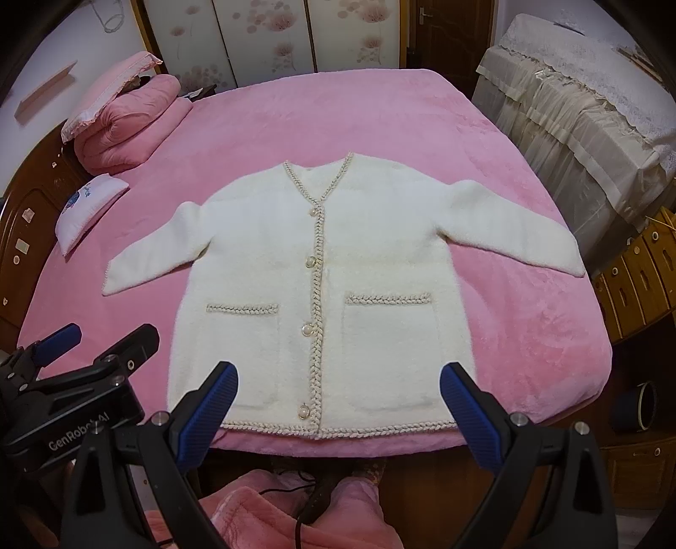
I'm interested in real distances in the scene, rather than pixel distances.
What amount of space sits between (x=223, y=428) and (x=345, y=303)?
0.293 m

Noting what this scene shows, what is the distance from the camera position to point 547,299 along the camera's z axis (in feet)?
1.241

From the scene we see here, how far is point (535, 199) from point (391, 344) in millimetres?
549

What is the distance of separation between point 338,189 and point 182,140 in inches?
35.22

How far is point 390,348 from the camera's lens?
37.5cm

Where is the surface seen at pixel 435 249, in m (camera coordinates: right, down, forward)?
(0.180, -0.073, 0.450)

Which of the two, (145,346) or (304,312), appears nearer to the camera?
(145,346)

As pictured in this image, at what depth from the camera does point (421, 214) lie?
0.488 metres

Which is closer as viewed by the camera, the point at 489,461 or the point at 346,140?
the point at 489,461

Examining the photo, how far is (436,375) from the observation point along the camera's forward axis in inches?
13.70

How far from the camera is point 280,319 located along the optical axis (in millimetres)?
416

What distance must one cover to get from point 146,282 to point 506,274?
78.1 centimetres

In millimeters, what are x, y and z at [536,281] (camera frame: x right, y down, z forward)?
(393, -17, 399)

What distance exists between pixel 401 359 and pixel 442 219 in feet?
0.950

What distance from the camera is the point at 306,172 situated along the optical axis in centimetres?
59.0

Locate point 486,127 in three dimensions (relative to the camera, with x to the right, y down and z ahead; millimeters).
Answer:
(523, -570, 666)

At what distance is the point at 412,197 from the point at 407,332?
30.0cm

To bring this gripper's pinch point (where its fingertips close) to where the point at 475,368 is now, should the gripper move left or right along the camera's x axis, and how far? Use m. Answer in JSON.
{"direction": "right", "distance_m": 0.209}

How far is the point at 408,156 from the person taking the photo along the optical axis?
603 mm

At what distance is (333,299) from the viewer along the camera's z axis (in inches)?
16.48

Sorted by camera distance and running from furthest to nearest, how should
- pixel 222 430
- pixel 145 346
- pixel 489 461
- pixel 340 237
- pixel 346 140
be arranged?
1. pixel 346 140
2. pixel 340 237
3. pixel 222 430
4. pixel 145 346
5. pixel 489 461

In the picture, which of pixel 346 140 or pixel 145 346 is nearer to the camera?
pixel 145 346

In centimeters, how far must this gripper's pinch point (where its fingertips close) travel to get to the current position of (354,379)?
24.9

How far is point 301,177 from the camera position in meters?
0.582

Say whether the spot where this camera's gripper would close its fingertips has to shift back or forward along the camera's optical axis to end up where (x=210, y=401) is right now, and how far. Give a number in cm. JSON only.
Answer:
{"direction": "back", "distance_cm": 4.2}

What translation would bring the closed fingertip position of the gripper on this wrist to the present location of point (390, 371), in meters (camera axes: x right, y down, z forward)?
(0.076, 0.083, 0.230)

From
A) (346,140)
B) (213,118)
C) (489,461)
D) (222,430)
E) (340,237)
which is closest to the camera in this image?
(489,461)
